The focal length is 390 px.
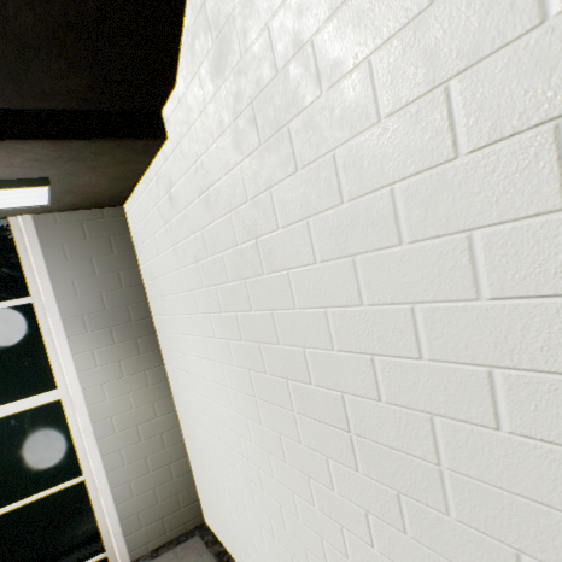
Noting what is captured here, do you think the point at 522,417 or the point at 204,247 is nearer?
the point at 522,417

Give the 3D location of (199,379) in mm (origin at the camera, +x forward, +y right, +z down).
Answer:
(2951, -642, 783)

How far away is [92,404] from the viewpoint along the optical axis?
344 centimetres

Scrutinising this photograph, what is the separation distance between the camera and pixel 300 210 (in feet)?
4.78

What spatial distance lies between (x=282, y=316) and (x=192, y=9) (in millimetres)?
1434

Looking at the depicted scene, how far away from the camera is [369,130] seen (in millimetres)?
1128

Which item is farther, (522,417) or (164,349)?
(164,349)

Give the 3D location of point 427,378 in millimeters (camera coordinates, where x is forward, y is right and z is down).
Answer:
(1099, 422, 285)

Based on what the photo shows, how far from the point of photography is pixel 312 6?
123 cm

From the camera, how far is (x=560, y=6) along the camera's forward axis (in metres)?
0.73

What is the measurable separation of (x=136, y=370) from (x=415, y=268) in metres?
3.29

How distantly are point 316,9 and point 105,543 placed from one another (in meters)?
4.45

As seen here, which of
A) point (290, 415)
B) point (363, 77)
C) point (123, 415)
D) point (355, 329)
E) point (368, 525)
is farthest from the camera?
point (123, 415)

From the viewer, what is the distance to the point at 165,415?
377 centimetres

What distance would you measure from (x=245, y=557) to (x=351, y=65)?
3420 millimetres

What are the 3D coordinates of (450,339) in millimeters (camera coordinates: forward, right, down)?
(1015, 446, 159)

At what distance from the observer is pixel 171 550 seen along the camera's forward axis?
3.50m

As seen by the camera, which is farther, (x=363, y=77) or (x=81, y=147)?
(x=81, y=147)

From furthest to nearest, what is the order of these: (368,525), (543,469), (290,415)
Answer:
1. (290,415)
2. (368,525)
3. (543,469)

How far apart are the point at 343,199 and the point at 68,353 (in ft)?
10.2

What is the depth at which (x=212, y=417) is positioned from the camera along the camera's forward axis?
2.88 meters

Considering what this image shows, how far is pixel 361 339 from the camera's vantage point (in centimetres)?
131

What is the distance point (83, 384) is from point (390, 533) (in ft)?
9.96
